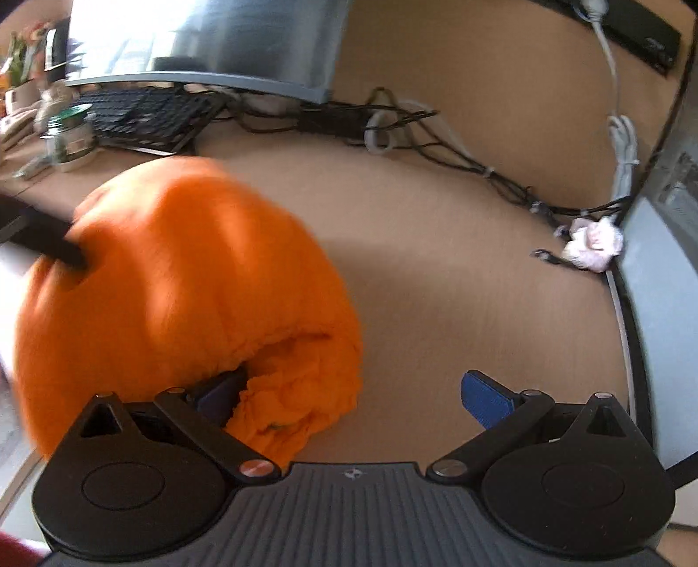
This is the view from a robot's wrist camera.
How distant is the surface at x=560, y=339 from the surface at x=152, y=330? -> Between the surface at x=152, y=330 and the surface at x=560, y=339, the distance is 29.7 centimetres.
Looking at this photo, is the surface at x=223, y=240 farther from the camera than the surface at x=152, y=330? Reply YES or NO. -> YES.
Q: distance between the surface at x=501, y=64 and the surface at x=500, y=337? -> The Euclidean distance from the surface at x=501, y=64 to the surface at x=500, y=337 measures 36.9 centimetres.
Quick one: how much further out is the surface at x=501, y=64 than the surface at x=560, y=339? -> The offset in depth of the surface at x=501, y=64 relative to the surface at x=560, y=339 is 9.7 centimetres.
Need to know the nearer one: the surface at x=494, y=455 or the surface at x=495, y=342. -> For the surface at x=494, y=455 versus the surface at x=495, y=342, closer to the camera is the surface at x=494, y=455.
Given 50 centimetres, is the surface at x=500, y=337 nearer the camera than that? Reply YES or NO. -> YES.
